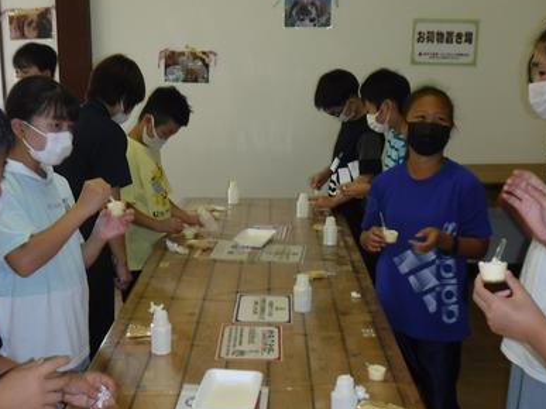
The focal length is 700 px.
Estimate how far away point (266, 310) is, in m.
2.152
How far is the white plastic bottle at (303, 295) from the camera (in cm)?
210.7
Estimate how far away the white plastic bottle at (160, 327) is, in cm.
181.7
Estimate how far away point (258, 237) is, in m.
3.040
